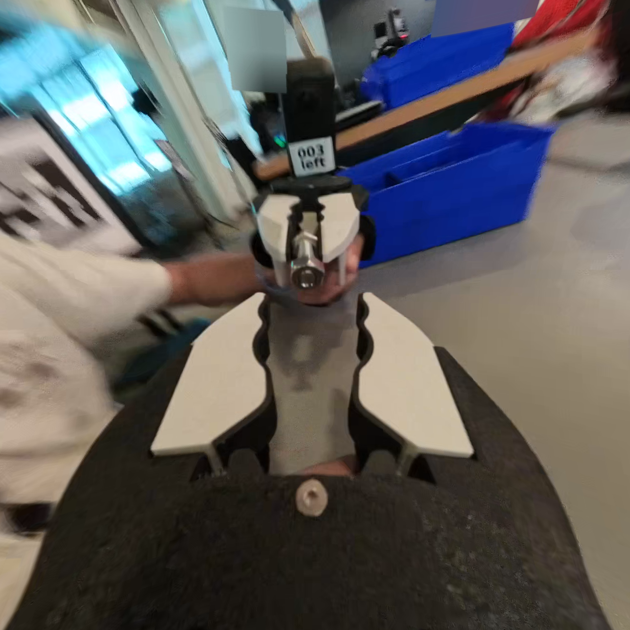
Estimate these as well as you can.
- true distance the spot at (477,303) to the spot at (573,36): 71.1 centimetres
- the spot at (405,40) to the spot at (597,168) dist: 81.4 centimetres
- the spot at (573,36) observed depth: 53.6 centimetres
